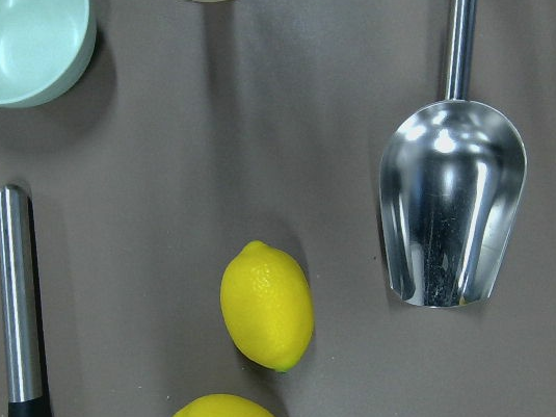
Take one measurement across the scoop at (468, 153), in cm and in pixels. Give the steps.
Physical size ≈ 9.0 cm
Endpoints: (395, 133), (525, 169)
Size in the image = √((525 − 395)² + (169 − 133)²) = 135 px
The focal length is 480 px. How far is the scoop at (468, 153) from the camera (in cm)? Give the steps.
Distance from the camera = focal length × physical size ÷ size in the image = 480 × 9.0 ÷ 135 = 32.0 cm
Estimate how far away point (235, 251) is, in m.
0.383
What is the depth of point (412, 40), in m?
0.376
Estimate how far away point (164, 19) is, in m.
0.402
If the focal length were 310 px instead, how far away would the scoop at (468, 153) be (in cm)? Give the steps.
Distance from the camera = focal length × physical size ÷ size in the image = 310 × 9.0 ÷ 135 = 20.7 cm
